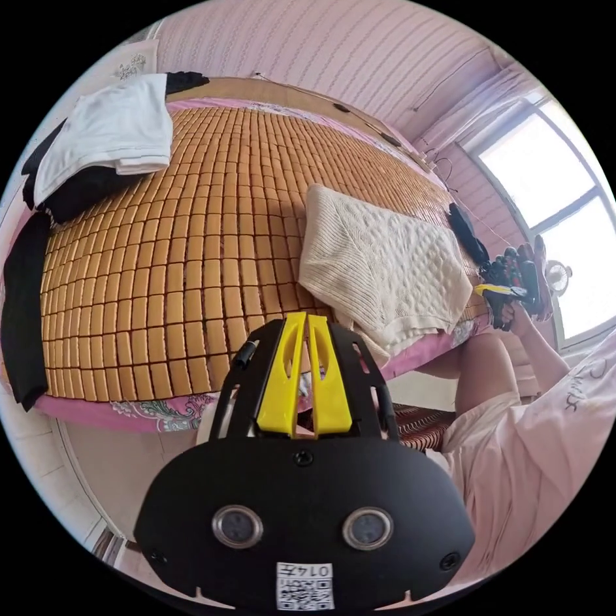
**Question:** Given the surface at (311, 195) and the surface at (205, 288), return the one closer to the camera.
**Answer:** surface at (205, 288)

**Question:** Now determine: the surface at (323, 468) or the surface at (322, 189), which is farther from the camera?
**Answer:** surface at (322, 189)

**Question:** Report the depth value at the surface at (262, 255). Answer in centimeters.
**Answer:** 24.0

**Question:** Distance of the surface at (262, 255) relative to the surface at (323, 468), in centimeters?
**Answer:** 24.0

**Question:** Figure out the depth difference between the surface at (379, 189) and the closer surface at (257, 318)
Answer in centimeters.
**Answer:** 22.9

